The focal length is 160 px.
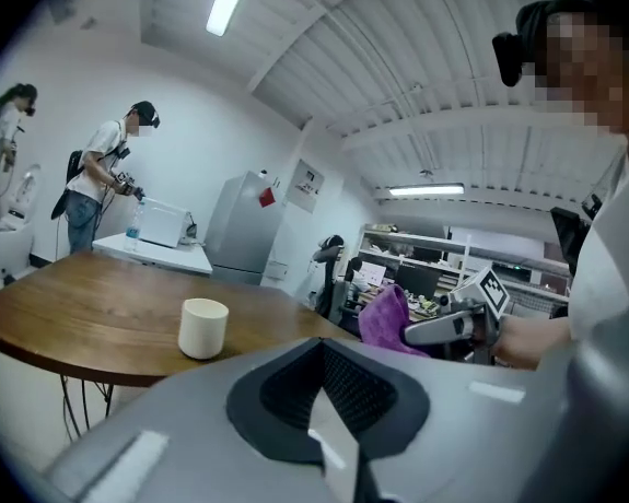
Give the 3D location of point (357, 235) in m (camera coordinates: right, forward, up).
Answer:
(0.956, 3.622, 0.360)

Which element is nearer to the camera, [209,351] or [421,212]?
[209,351]

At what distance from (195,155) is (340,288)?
2183 mm

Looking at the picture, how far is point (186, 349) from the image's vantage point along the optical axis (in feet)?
0.79

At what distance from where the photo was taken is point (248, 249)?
1.54 meters

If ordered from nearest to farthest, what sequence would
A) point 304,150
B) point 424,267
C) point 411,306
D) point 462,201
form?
point 411,306
point 304,150
point 424,267
point 462,201

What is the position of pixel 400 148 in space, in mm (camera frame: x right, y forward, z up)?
(1451, 2358, 1776)

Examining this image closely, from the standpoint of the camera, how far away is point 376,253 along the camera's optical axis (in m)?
3.43

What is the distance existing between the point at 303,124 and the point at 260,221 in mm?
2063

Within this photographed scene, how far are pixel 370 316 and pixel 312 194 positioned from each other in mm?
2476

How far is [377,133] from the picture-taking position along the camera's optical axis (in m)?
2.10

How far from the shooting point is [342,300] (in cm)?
145.7

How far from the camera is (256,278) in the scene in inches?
65.82

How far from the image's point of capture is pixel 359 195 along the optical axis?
11.399 ft

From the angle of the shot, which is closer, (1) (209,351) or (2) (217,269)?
(1) (209,351)

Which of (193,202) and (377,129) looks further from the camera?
(377,129)

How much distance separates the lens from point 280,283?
2.35 meters

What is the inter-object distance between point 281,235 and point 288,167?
958 mm

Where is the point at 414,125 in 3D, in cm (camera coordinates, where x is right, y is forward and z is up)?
(128.0, 165.4, 167.0)

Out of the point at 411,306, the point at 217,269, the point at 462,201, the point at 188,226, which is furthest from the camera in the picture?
the point at 462,201

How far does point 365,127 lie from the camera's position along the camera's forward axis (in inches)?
88.10

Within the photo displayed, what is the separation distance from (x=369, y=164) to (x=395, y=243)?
1.86 meters

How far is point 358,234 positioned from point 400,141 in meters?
2.06
